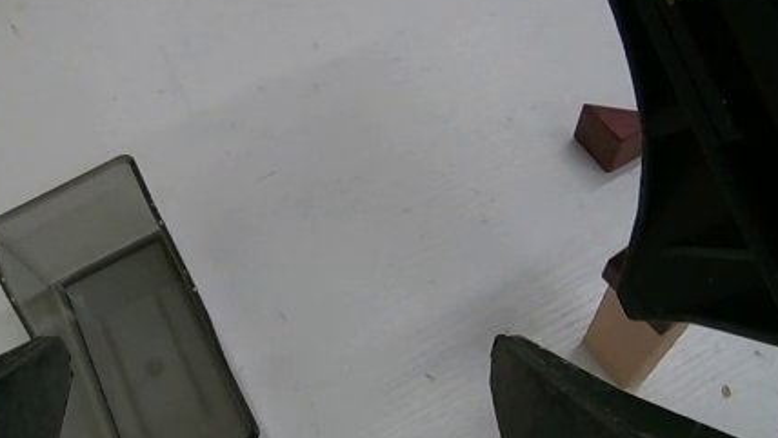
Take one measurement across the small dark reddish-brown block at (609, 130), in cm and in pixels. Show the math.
Physical size ≈ 3.2 cm
Edges: (604, 169), (612, 108)
Size in pixels = √((612 − 604)² + (169 − 108)²) = 62 px
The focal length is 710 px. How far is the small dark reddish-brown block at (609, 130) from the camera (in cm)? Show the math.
Distance from the camera = focal length × physical size / size in pixels = 710 × 3.2 / 62 = 36.6 cm
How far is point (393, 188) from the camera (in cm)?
39.0
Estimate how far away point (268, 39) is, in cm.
45.1
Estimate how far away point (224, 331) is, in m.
0.368
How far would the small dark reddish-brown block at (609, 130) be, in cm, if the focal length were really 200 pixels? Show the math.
Distance from the camera = focal length × physical size / size in pixels = 200 × 3.2 / 62 = 10.3 cm
